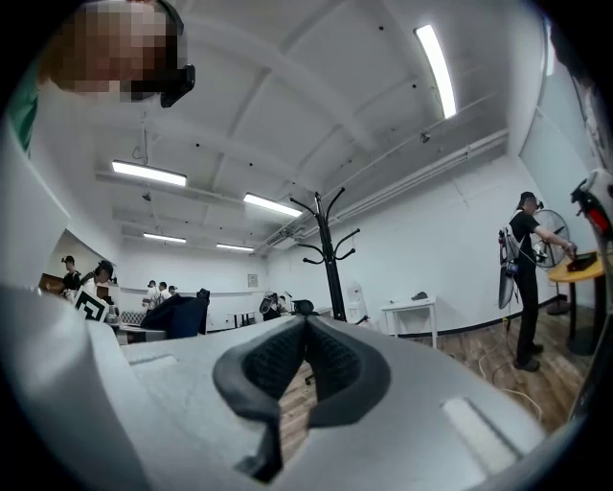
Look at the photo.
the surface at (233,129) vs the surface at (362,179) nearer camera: The surface at (233,129)
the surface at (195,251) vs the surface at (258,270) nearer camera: The surface at (195,251)
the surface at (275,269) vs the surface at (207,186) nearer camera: The surface at (207,186)
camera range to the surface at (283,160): 2.78 meters
